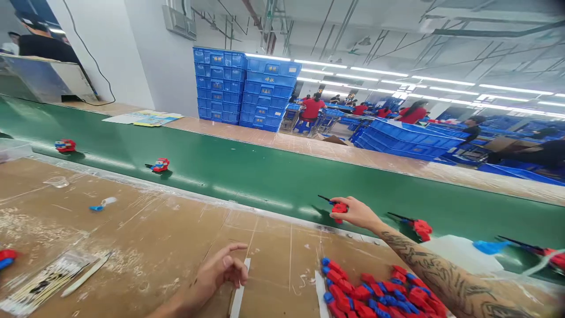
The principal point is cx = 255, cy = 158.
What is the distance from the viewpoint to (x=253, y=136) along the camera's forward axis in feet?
3.614

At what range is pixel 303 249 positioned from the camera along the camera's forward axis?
1.229 feet

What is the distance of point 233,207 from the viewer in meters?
0.470

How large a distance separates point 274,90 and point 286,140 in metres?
0.569

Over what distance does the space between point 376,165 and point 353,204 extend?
30.11 inches

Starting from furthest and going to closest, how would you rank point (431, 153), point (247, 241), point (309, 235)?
point (431, 153)
point (309, 235)
point (247, 241)

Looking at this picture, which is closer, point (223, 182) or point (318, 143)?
point (318, 143)

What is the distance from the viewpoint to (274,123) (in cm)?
135.8

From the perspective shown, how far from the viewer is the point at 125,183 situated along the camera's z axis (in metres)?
0.507

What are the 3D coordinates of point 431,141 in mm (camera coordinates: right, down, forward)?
(1523, -191, 1193)

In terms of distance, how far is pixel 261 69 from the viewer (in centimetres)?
107.2

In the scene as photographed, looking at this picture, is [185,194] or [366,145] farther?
[366,145]

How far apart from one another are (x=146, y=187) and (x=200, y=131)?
27.96 inches

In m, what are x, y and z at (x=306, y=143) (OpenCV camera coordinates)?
(0.418, -0.154, 1.135)

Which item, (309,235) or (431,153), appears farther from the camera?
(431,153)

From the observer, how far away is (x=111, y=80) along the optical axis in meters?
2.815

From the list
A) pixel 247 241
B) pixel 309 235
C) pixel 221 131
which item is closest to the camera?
pixel 247 241

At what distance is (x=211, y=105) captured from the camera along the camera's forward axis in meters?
1.313

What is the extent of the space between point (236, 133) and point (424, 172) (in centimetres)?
147.0

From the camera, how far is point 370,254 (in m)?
0.387

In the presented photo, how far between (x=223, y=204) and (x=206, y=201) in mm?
60

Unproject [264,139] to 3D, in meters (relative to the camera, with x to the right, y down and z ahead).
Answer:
(0.064, -0.184, 1.060)

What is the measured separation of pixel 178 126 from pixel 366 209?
129.9cm
